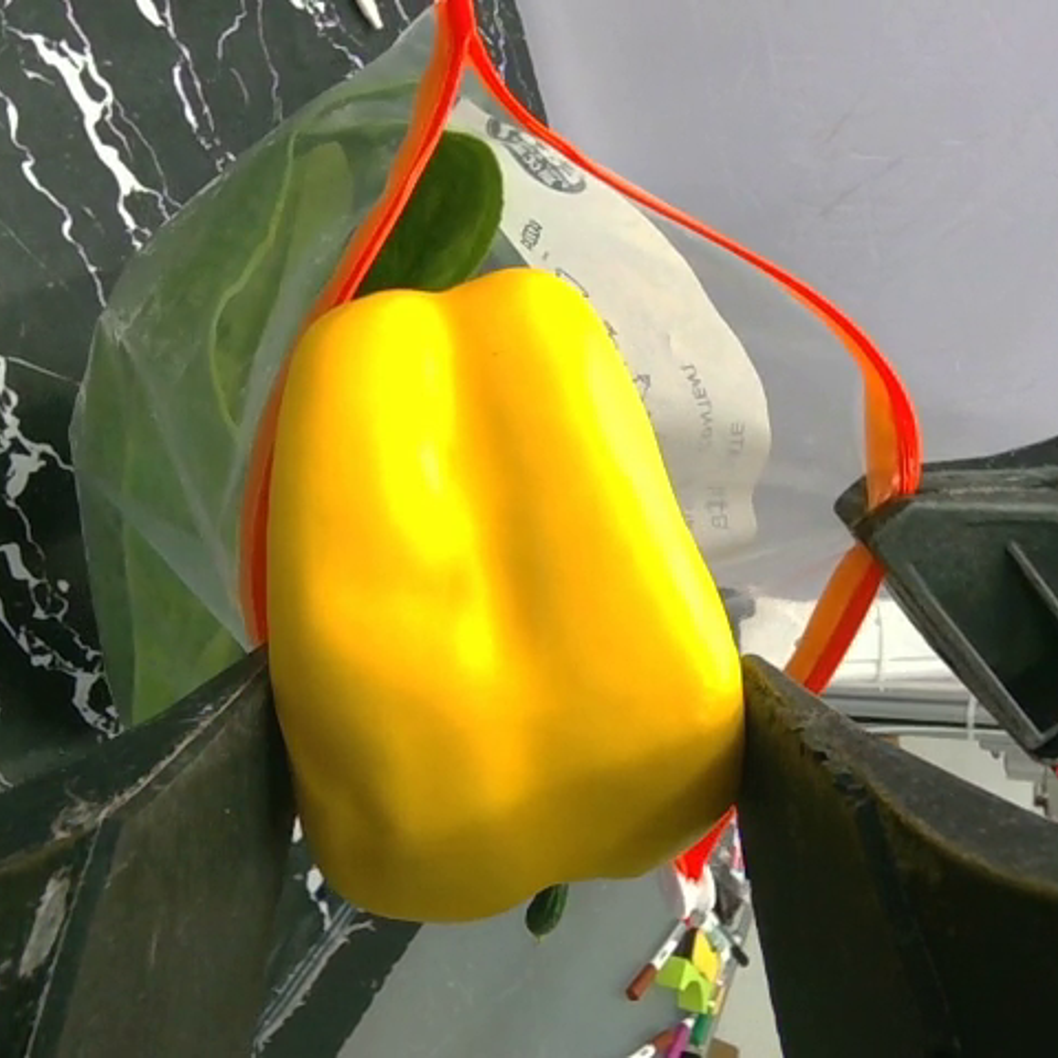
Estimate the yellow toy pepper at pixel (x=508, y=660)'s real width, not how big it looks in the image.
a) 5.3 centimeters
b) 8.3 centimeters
a
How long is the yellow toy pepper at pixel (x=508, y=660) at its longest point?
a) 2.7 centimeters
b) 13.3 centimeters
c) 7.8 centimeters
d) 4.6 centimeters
c
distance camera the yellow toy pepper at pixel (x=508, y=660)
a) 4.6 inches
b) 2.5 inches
a
